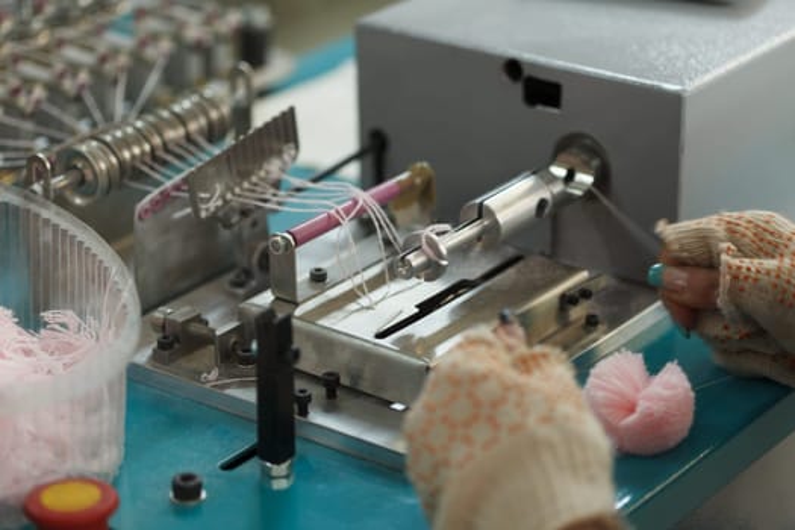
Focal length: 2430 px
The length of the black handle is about 7 cm.
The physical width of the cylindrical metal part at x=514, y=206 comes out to 2 cm.
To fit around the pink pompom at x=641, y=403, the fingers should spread 5 cm.
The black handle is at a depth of 110 cm.
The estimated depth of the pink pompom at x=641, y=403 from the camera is 113 cm.
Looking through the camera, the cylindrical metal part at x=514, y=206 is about 122 cm away.
